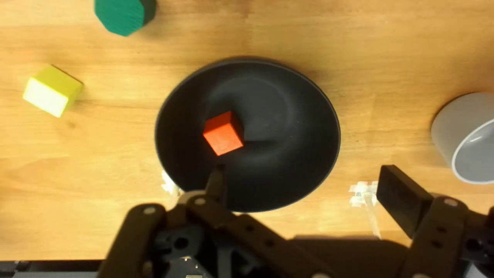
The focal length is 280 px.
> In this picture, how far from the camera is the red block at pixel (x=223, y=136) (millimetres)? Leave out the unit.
283
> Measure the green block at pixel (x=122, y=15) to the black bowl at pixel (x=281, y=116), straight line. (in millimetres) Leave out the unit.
177
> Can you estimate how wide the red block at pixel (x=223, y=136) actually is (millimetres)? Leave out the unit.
31
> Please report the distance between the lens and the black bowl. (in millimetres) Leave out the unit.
311
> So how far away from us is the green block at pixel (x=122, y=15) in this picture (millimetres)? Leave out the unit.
221
